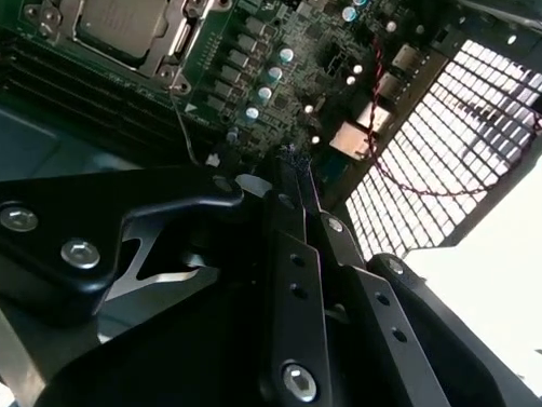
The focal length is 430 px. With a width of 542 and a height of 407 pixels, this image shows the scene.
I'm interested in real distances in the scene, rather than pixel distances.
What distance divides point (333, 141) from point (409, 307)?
0.16 meters

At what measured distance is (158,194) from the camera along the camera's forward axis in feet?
0.32

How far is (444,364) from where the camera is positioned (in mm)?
96

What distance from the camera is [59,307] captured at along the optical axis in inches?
2.66

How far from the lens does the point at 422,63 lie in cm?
24.6

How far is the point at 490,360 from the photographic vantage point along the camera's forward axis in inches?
3.69

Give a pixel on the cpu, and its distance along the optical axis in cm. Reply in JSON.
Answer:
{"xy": [126, 2], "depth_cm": 22.8}

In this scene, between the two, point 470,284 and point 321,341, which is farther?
point 470,284

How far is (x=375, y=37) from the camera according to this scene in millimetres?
240

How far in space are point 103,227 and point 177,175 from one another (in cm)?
3.2

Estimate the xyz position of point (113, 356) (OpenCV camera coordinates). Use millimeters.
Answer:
(-24, 23, 63)

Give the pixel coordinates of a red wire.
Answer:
[379, 71]

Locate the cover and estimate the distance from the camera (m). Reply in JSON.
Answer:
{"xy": [193, 12], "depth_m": 0.237}

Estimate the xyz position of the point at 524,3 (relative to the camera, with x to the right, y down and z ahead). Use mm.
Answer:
(92, -73, 158)

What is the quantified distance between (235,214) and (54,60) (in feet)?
0.66

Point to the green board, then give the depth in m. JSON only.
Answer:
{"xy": [341, 39], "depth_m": 0.251}

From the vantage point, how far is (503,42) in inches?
7.50

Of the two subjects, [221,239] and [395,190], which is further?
[395,190]

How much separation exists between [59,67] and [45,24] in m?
0.03

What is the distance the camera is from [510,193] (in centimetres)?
13.6

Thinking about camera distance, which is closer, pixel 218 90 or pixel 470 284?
pixel 218 90
